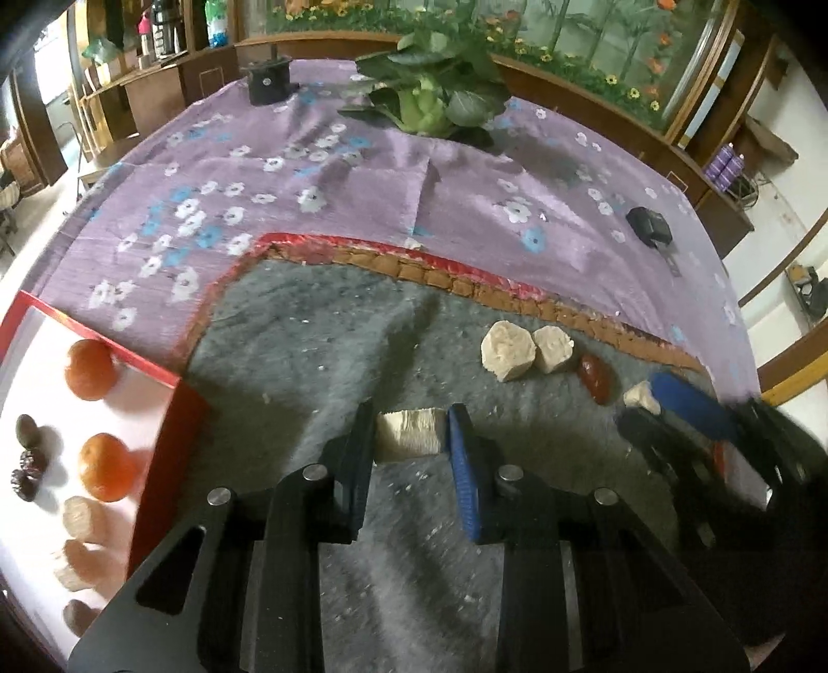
### Tell me how wide the pale beige chunk at x=507, y=349 is.
About 1.1 in across.

### I'm trying to tell which is farther from the camera, the pale beige chunk at x=507, y=349 or the leafy green plant at x=438, y=87.
It's the leafy green plant.

### Kindly provide the distance between the purple flowered cloth at x=536, y=208 and the leafy green plant at x=438, y=87.
Straight line: 5.9 in.

### How far from the camera would you say the purple flowered cloth at x=536, y=208 is?
About 9.3 in.

